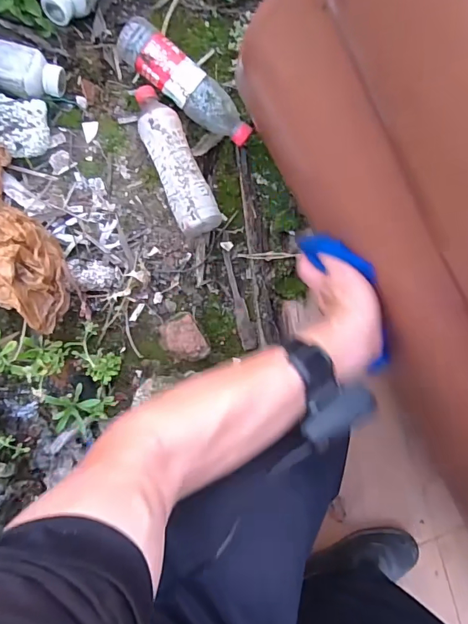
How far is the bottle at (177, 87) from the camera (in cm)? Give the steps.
Endpoints: (122, 30), (249, 137)
Actual span ~ 25.2 cm
Span in pixels = sqrt((249 - 122)**2 + (137 - 30)**2) = 166 px
Focal length ~ 430 px
Depth = focal length * actual span / span in pixels = 430 * 25.2 / 166 = 65.3 cm
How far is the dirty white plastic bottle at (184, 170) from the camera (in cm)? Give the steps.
Endpoints: (139, 87), (205, 233)
Actual span ~ 24.0 cm
Span in pixels = sqrt((205 - 139)**2 + (233 - 87)**2) = 160 px
Depth = focal length * actual span / span in pixels = 430 * 24.0 / 160 = 64.5 cm
